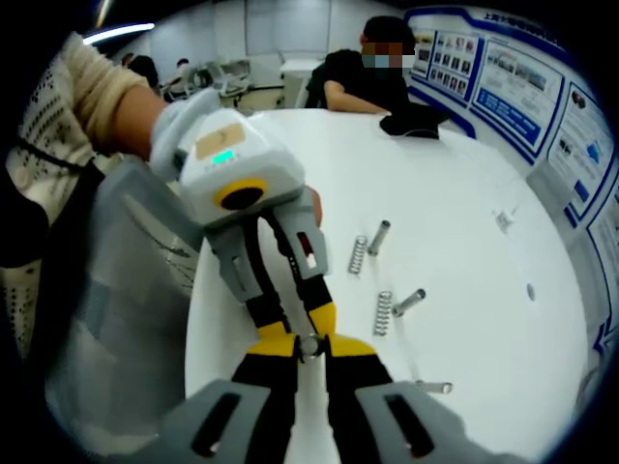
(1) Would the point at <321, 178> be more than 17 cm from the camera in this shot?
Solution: Yes.
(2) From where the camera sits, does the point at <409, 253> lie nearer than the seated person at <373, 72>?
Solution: Yes.
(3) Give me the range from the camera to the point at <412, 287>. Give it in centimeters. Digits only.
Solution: 23.5
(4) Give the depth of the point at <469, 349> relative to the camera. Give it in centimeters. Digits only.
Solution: 17.9
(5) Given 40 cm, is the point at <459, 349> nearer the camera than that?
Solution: Yes.
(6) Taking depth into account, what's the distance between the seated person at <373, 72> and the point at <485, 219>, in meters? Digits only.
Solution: 0.667
